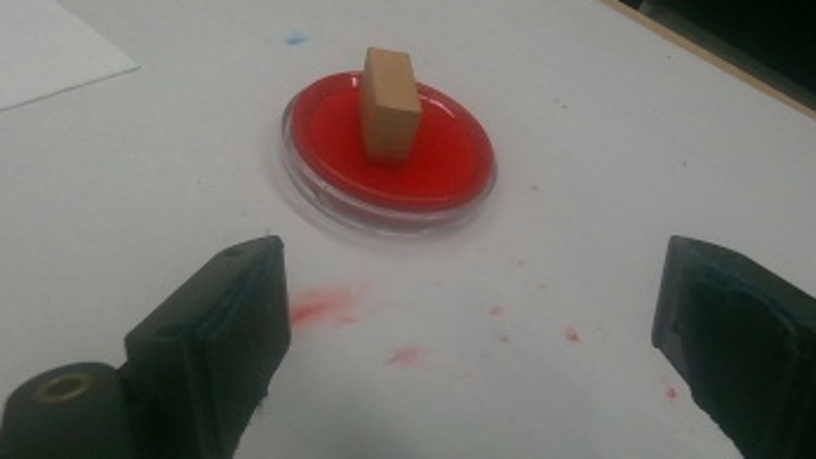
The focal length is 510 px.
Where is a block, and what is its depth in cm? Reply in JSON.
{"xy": [391, 102], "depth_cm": 15.9}
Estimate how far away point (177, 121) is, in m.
0.181
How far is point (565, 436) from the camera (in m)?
0.145
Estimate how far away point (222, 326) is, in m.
0.072
